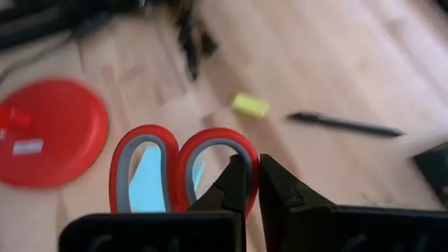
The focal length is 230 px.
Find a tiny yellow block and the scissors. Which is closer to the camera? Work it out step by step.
Tiny yellow block: at (254, 106), depth ≈ 30.0 cm
Scissors: at (178, 159), depth ≈ 10.3 cm
Compare the depths: 10.3 < 30.0
Closer: scissors
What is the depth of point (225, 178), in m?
0.078
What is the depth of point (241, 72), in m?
0.323
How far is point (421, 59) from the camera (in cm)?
32.3
